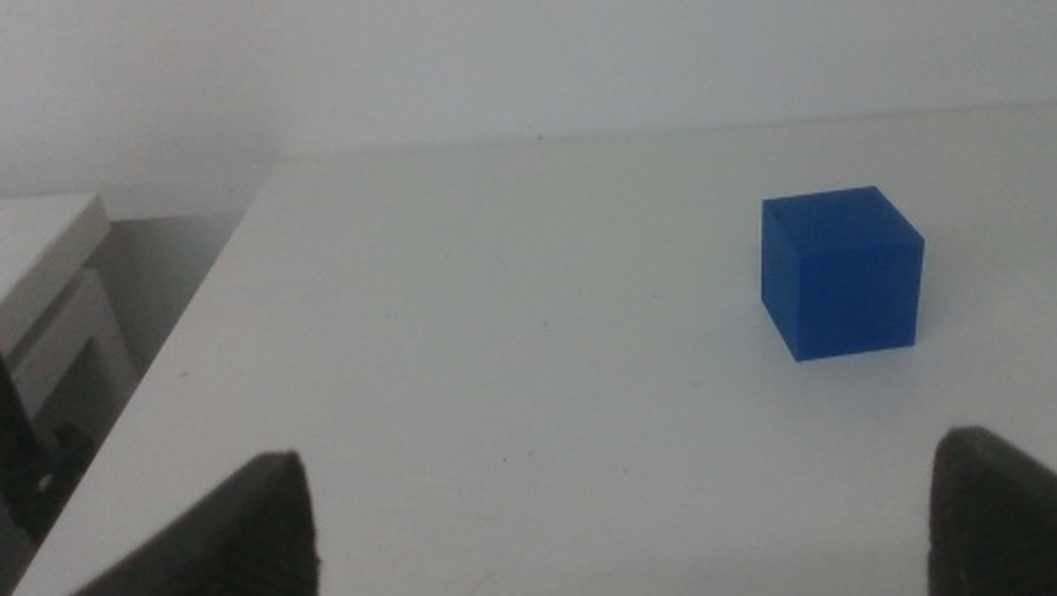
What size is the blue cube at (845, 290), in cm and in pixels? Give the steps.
Physical size ≈ 6.8 cm
Endpoints: (832, 191), (854, 353)
Size in pixels = √((854 − 832)² + (353 − 191)²) = 163 px
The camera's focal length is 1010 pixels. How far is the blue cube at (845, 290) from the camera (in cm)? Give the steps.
Distance from the camera = focal length × physical size / size in pixels = 1010 × 6.8 / 163 = 42.1 cm
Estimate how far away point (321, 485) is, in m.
0.37
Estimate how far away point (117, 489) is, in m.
0.38
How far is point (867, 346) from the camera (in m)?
0.42
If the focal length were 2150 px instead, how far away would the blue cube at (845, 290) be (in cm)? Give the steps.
Distance from the camera = focal length × physical size / size in pixels = 2150 × 6.8 / 163 = 89.7 cm
